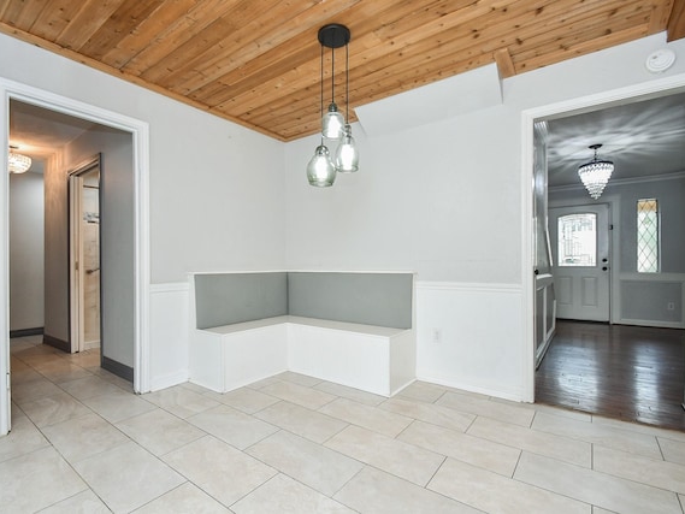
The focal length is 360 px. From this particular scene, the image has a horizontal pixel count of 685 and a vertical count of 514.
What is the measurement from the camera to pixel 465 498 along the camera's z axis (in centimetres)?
161

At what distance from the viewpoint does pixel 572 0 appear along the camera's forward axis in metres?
1.99

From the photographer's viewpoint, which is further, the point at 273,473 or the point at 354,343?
the point at 354,343

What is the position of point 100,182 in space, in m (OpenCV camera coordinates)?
(-2.43, -0.75, 3.60)

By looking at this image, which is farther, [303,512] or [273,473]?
[273,473]

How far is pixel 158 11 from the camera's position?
6.89 feet

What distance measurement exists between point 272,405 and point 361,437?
0.81 metres

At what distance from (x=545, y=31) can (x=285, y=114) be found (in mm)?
2262

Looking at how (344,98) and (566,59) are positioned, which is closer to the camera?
(566,59)

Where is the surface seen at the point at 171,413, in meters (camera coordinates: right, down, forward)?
(-1.20, 1.10, 2.52)

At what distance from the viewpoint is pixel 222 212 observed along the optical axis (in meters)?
3.53

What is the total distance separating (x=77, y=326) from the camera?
13.7 ft

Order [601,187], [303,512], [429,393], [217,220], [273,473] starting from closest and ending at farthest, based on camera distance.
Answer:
[303,512] → [273,473] → [429,393] → [217,220] → [601,187]

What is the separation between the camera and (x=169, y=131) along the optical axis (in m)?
3.10

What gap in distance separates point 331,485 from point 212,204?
264 centimetres

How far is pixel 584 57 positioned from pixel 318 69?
188 cm

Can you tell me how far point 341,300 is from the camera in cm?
361

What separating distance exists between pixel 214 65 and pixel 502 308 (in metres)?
2.87

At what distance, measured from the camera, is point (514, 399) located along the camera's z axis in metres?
2.73

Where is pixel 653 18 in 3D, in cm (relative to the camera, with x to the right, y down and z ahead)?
(182, -140, 210)

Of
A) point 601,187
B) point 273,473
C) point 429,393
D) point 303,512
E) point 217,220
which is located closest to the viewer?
point 303,512

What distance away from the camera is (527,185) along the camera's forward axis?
2.70 m

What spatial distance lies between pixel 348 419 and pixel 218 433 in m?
0.83
